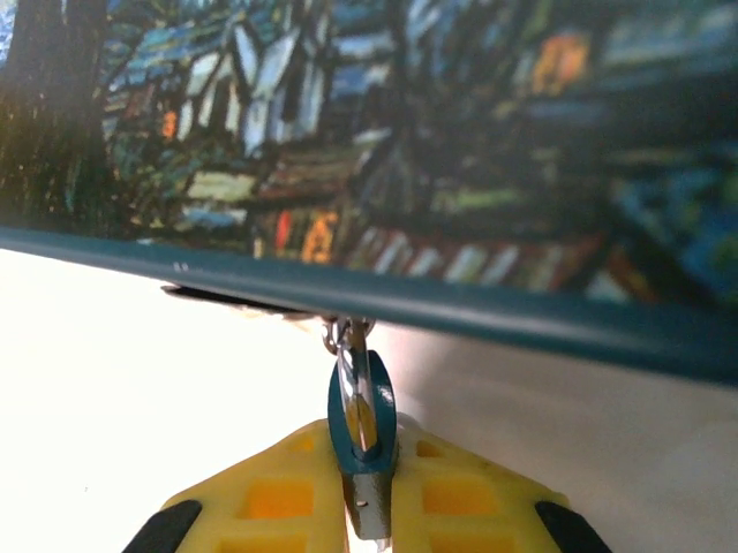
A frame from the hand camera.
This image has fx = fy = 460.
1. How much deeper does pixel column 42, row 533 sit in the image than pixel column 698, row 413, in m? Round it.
0.12 m
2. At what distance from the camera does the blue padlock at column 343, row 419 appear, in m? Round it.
0.07 m
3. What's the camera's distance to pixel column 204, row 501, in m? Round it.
0.06 m
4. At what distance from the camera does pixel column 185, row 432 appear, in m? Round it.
0.15 m
